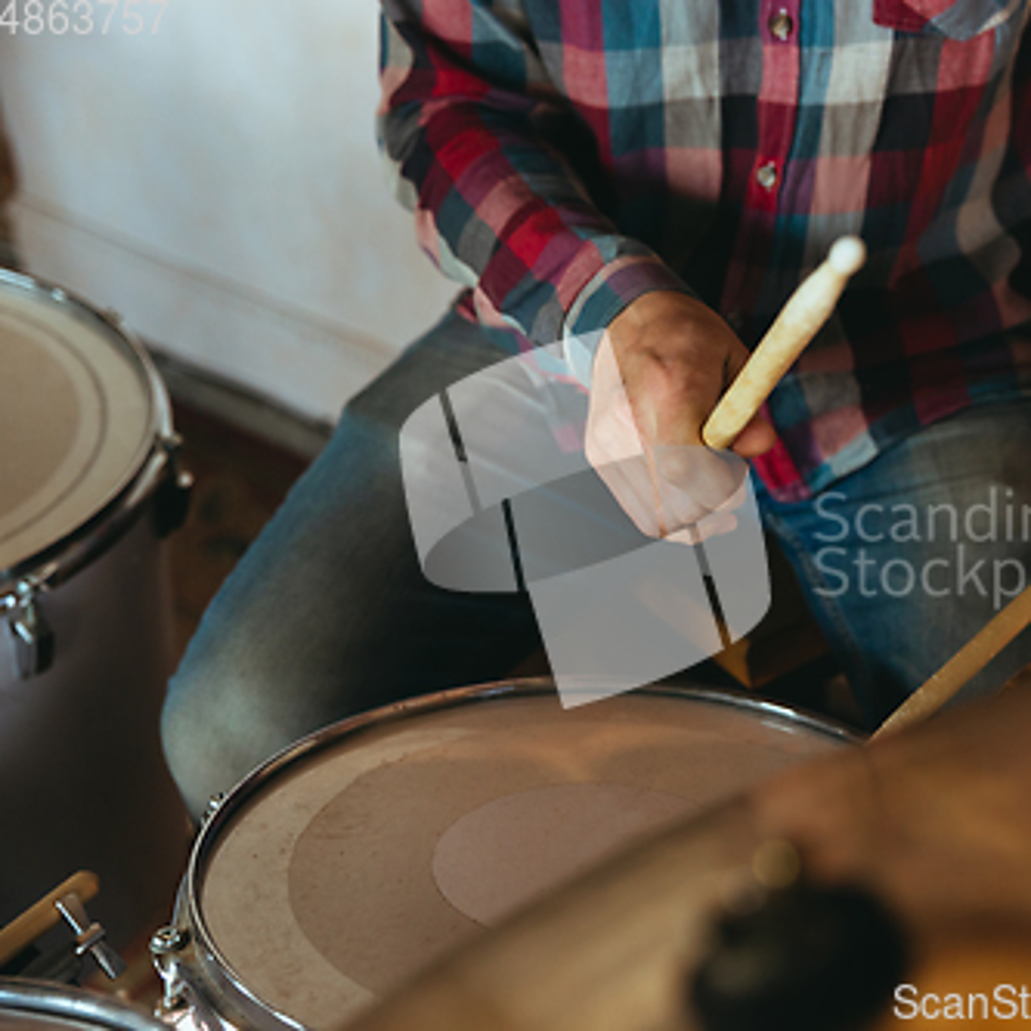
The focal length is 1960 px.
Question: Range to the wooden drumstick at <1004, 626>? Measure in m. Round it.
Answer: It's 1.03 meters away.

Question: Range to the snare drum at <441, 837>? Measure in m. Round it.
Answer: It's 1.01 meters away.

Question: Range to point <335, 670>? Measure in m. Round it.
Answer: It's 1.17 meters away.

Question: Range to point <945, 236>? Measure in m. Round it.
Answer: It's 1.26 meters away.

